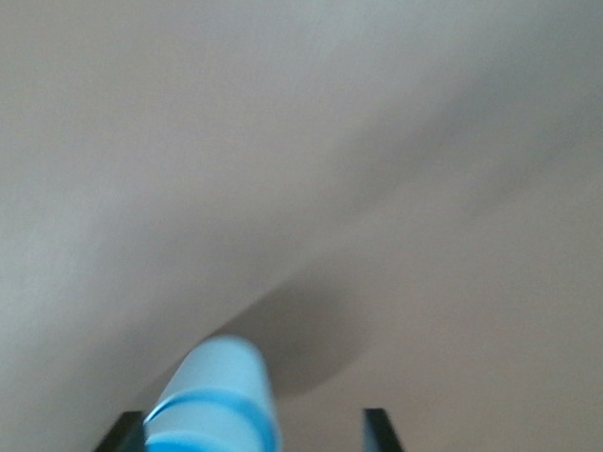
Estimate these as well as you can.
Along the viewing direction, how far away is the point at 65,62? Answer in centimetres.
27.4 cm
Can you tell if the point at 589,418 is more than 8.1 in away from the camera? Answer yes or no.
Yes
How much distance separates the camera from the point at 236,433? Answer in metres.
0.187 m
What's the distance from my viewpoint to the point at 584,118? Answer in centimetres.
29.4 cm
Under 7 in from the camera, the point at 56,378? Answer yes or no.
No
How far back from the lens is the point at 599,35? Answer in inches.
11.1 in
